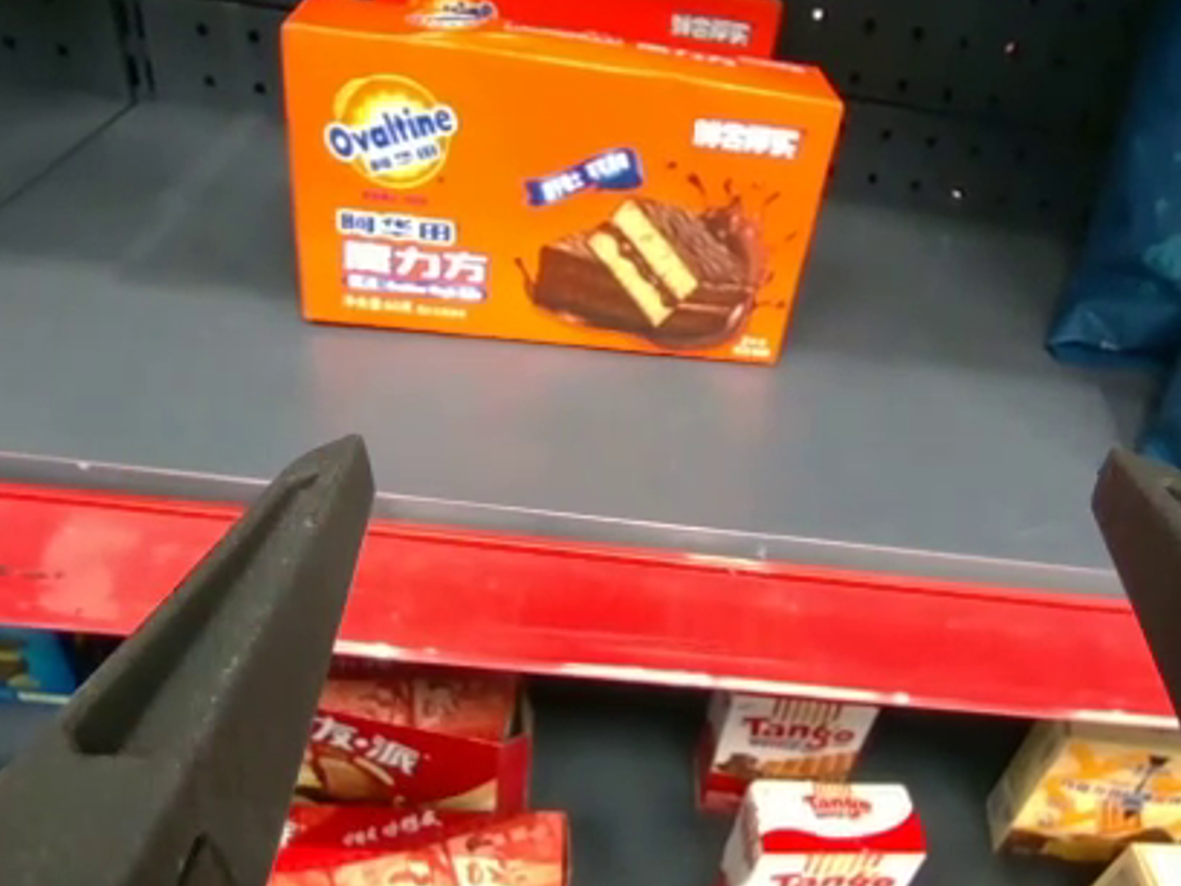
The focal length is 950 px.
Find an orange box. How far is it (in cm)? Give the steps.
Pixel: (557, 195)
Edge pixels: (289, 151), (813, 231)
Apparent size = sqrt((813 - 289)^2 + (231 - 151)^2) = 530 px
Real size: about 17.4 cm
Distance from the camera = focal length * real size / apparent size = 950 * 17.4 / 530 = 31.2 cm
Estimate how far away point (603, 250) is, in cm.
32.8
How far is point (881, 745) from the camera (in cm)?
72.4
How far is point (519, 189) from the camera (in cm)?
31.3
